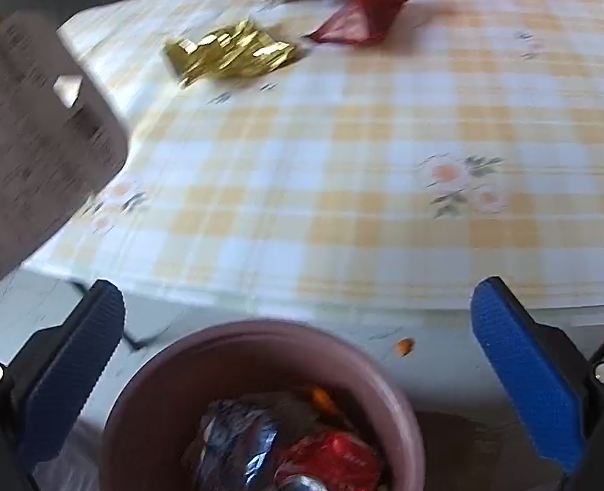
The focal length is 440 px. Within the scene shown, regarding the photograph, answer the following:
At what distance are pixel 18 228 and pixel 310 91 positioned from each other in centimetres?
29.7

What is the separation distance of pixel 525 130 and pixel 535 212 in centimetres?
8.8

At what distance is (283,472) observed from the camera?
14.19 inches

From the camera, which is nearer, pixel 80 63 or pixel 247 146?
pixel 80 63

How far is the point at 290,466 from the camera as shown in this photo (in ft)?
1.198

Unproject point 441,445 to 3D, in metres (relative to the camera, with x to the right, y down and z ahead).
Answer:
(0.189, 0.284, 0.539)

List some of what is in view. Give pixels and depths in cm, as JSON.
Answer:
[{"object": "gold wrapper", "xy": [232, 54], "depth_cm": 44.0}, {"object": "crushed red can", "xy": [334, 468], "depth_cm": 36.9}, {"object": "pink bin", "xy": [129, 418], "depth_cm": 34.8}, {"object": "dark red wrapper", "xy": [359, 11], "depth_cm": 40.5}]

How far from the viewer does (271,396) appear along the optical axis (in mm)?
444

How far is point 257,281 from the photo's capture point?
27.8cm

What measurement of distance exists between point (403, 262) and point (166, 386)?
249 mm

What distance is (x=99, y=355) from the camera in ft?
0.320

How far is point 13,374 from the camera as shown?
71 mm

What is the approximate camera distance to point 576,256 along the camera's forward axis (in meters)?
0.242

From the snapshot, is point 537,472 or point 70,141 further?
point 537,472

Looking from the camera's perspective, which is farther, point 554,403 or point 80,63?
point 80,63

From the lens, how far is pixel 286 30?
1.615 ft

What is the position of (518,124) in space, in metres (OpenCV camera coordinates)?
(0.181, -0.094, 0.321)

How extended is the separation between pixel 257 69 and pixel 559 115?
12.07 inches
